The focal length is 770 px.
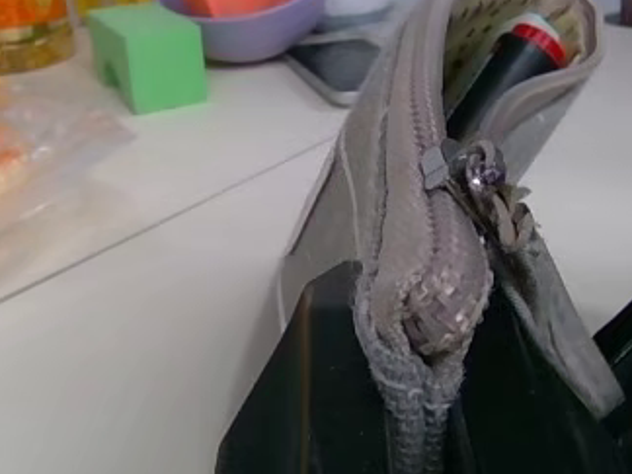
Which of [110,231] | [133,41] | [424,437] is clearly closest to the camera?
[424,437]

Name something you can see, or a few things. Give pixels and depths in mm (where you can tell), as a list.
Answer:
- grid pouch [473, 205]: 73 mm
- red marker [510, 71]

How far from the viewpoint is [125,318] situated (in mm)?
272

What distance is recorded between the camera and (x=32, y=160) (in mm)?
336

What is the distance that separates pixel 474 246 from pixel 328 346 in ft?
0.05

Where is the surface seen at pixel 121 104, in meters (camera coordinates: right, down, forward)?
(-0.122, -0.083, 0.482)

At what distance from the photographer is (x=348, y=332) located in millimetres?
71

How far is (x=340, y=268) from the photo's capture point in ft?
0.28

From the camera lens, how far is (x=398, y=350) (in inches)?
2.52

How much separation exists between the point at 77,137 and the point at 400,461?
1.071ft

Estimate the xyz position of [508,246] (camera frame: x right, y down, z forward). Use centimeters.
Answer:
(1.8, 0.1, 7.4)

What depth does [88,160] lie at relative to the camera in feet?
1.19

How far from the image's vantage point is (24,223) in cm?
33.5

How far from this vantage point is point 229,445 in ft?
0.21

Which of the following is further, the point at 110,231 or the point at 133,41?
the point at 133,41

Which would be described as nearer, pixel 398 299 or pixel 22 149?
pixel 398 299

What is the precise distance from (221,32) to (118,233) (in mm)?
227
